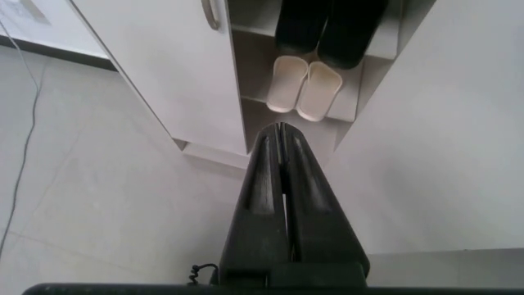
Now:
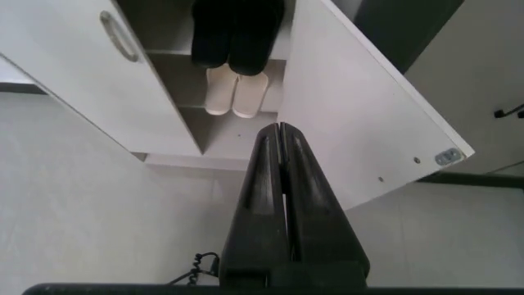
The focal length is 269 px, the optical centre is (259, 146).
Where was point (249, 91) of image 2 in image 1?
[317, 92]
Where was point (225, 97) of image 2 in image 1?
[290, 95]
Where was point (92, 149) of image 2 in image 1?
[132, 128]
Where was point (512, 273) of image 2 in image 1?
out of view
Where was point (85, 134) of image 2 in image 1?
[128, 112]
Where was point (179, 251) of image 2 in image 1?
[201, 254]
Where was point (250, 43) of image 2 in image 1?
[346, 32]
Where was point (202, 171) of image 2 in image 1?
[241, 172]
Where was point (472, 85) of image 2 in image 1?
out of view
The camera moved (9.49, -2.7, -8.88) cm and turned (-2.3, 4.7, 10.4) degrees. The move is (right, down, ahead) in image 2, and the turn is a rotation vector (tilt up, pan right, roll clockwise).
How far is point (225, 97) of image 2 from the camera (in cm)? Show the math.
In image 1: (290, 95)
Lens distortion: small
With the camera's turn undone = (290, 95) rotated by (2.3, -4.7, -10.4) degrees = (257, 81)
Disparity in x = 257 - 225 = 32 px
Pixels from centre = 257 - 259 = -2 px
Depth = (focal length * move right - pixels from centre * move ahead) / disparity = (269 * 9.49 - (-2) * (-8.88)) / 32 = (2552.81 - 17.76) / 32 = 2535.05 / 32 = 79.2 cm
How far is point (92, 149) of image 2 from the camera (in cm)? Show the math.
In image 1: (132, 128)
Lens distortion: small
With the camera's turn undone = (132, 128) rotated by (2.3, -4.7, -10.4) degrees = (101, 143)
Disparity in x = 101 - 92 = 9 px, too small to triangulate
Depth ~ 116.1 cm
